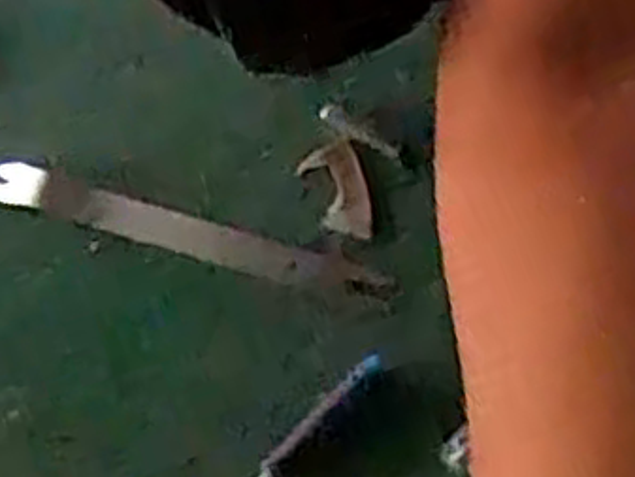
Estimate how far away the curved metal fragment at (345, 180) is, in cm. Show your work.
Endpoints: (318, 147), (366, 241)
Actual size ≈ 6.0 cm
Apparent size = √((366 - 318)² + (241 - 147)²) = 106 px
Focal length ≈ 1240 px
Depth = focal length × actual size / apparent size = 1240 × 6.0 / 106 = 70.2 cm
